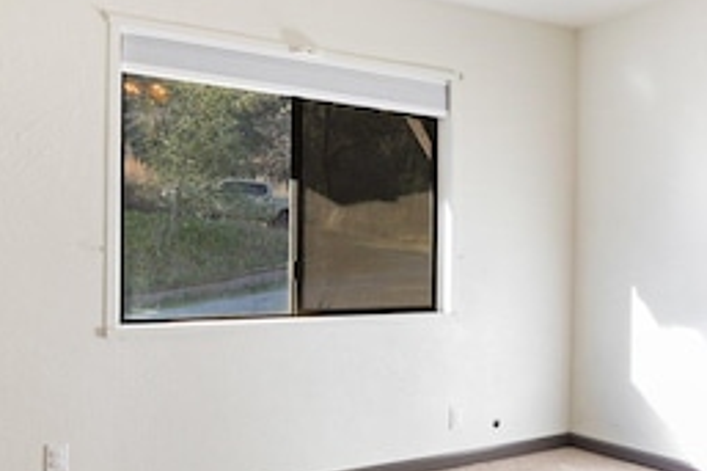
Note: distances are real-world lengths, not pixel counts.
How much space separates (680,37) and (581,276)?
1573mm

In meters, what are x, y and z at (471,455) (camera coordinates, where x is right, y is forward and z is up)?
(0.69, 4.87, -1.27)

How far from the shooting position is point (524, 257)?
5097mm

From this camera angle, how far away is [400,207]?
194 inches

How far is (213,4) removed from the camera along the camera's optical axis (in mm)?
4341

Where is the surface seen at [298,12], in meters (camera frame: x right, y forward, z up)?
(-0.24, 4.54, 1.11)

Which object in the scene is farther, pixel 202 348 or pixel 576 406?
pixel 576 406

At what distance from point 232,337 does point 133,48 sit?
138cm

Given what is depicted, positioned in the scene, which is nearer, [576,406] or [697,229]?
[697,229]

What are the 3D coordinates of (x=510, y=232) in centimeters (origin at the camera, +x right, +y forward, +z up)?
(95, 506, 2)

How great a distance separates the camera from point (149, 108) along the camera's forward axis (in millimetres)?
4345

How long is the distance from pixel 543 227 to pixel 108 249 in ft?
8.02

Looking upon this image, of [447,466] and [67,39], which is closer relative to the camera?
[67,39]

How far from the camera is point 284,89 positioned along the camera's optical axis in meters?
4.49

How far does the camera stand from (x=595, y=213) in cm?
509

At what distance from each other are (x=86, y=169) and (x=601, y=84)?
9.42ft

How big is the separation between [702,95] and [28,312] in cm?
334

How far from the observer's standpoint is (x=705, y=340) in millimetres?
4247

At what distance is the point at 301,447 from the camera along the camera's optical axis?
4.46m

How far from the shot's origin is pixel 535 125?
16.9 ft

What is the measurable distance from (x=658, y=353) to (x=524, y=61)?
6.33 ft
